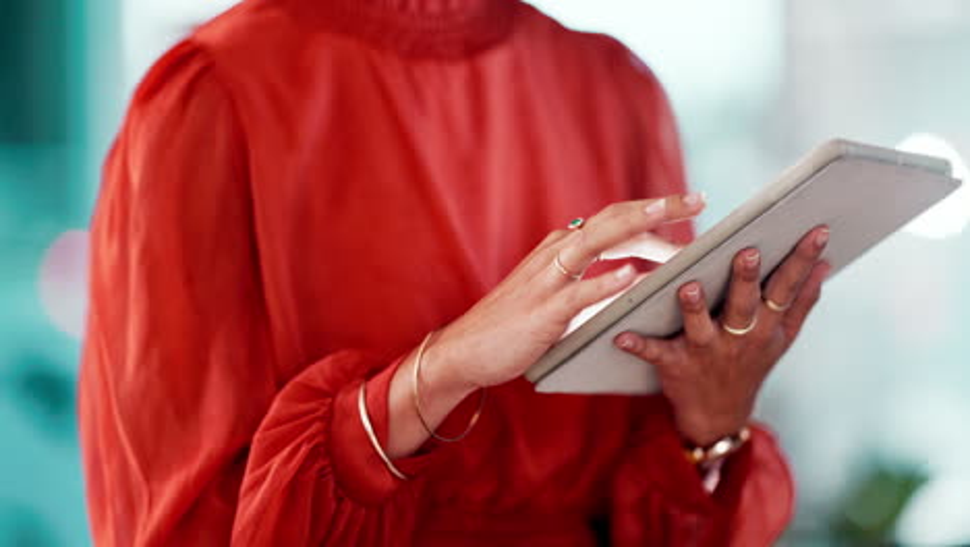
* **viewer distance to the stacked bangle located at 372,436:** 934 millimetres.
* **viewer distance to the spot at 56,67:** 1351 millimetres.
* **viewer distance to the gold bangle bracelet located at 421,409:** 940 millimetres.
